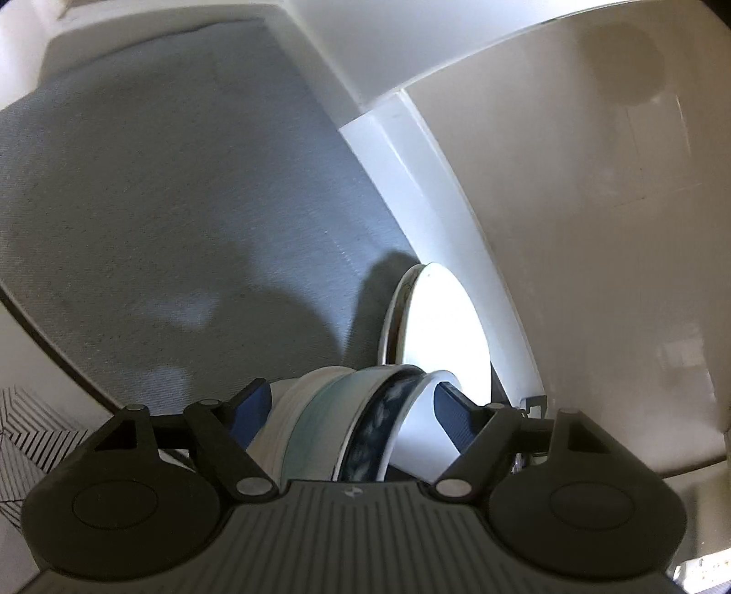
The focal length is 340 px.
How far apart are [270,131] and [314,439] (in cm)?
22.6

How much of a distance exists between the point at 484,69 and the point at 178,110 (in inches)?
13.90

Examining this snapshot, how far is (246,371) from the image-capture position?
18.9cm

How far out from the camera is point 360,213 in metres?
0.31

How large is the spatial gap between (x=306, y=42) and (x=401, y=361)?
29.0 centimetres

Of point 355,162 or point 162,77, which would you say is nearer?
point 162,77

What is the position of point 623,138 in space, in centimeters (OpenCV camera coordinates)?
(34.9, -21.8, 30.0)

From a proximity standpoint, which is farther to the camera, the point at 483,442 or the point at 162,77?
the point at 162,77

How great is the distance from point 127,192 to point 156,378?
10.0 cm

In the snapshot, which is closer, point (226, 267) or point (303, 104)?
point (226, 267)

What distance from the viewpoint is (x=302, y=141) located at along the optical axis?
10.45 inches

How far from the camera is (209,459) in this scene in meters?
0.07

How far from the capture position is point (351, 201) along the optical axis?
0.31 metres

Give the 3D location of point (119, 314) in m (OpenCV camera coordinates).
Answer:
(-0.115, 0.005, 0.136)

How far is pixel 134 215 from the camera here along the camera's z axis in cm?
14.9

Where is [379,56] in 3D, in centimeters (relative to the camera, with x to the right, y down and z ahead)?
(2.1, -22.0, 24.3)

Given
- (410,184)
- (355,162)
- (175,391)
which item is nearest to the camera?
(175,391)

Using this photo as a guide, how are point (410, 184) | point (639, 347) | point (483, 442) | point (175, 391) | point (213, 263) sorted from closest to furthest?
point (483, 442), point (175, 391), point (213, 263), point (410, 184), point (639, 347)

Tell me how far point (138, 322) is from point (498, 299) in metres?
0.52

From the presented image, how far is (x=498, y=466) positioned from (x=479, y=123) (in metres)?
0.43

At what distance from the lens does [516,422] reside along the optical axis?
0.09 metres

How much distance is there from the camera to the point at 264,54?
0.754 feet

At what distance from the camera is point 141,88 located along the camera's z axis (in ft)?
0.49
